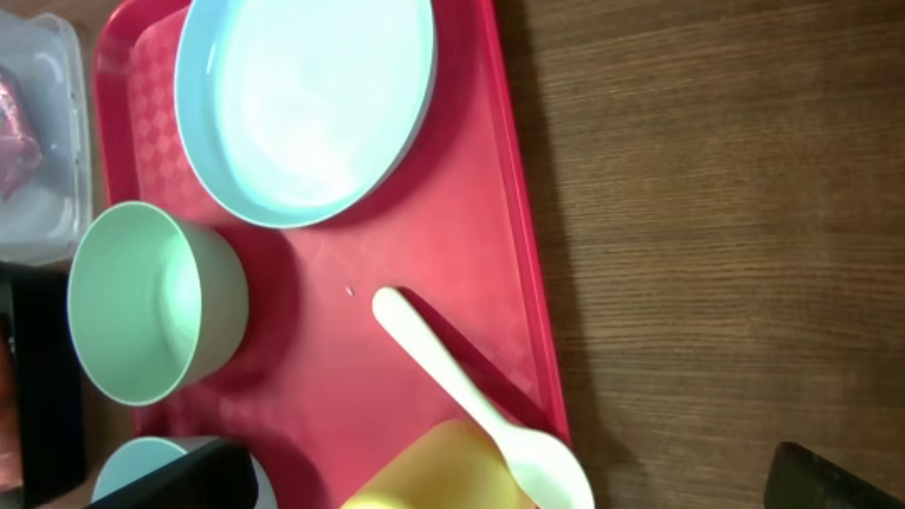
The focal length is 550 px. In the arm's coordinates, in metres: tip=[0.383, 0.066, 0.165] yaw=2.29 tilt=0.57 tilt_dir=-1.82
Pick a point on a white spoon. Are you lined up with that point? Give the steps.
White spoon: pixel (541, 462)
Where the gripper would land: (630, 353)
Gap right in the image ≈ -0.038 m
Gap up in the image ≈ -0.049 m
Image right, in the arm's axes = (cos(yaw), sin(yaw)) = (cos(2.29), sin(2.29)) = (-0.659, 0.752)
Image up, in the arm's axes = (-sin(yaw), cos(yaw)) = (-0.752, -0.659)
Move = gap right · image right + gap up · image up = -0.038 · (-0.659, 0.752) + (-0.049) · (-0.752, -0.659) = (0.062, 0.004) m
Target = tip + move = (0.383, 0.066) + (0.062, 0.004) = (0.445, 0.070) m
Length of the move = √(0.062² + 0.004²) = 0.062 m
Lined up (within 0.02 m)? 0.062 ≥ 0.02, so no
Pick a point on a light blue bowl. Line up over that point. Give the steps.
Light blue bowl: pixel (306, 66)
Where the gripper would land: (630, 353)
Gap right in the image ≈ -0.190 m
Gap up in the image ≈ 0.162 m
Image right, in the arm's axes = (cos(yaw), sin(yaw)) = (cos(2.29), sin(2.29)) = (-0.659, 0.752)
Image up, in the arm's axes = (-sin(yaw), cos(yaw)) = (-0.752, -0.659)
Move = gap right · image right + gap up · image up = -0.190 · (-0.659, 0.752) + 0.162 · (-0.752, -0.659) = (0.003, -0.250) m
Target = tip + move = (0.383, 0.066) + (0.003, -0.250) = (0.386, -0.184) m
Length of the move = √(0.003² + (-0.250)²) = 0.250 m
Lined up before the move (within 0.02 m)? 0.250 ≥ 0.02, so no
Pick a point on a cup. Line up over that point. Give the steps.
Cup: pixel (158, 294)
Where the gripper would land: (630, 353)
Gap right in the image ≈ -0.313 m
Gap up in the image ≈ 0.023 m
Image right, in the arm's axes = (cos(yaw), sin(yaw)) = (cos(2.29), sin(2.29)) = (-0.659, 0.752)
Image up, in the arm's axes = (-sin(yaw), cos(yaw)) = (-0.752, -0.659)
Move = gap right · image right + gap up · image up = -0.313 · (-0.659, 0.752) + 0.023 · (-0.752, -0.659) = (0.189, -0.251) m
Target = tip + move = (0.383, 0.066) + (0.189, -0.251) = (0.572, -0.185) m
Length of the move = √(0.189² + (-0.251)²) = 0.314 m
Lined up before the move (within 0.02 m)? 0.314 ≥ 0.02, so no
